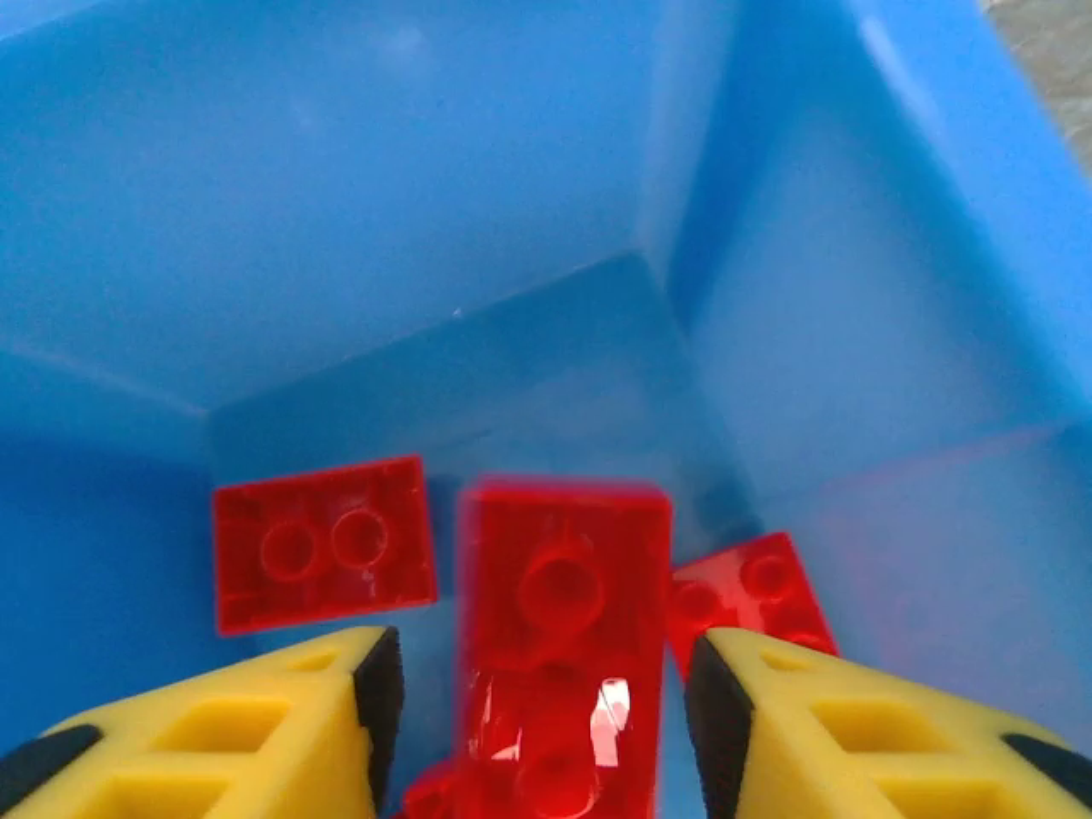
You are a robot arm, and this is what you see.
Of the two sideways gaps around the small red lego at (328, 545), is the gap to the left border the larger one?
no
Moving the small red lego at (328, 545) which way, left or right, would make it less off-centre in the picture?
right
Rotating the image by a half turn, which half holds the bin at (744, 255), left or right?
left
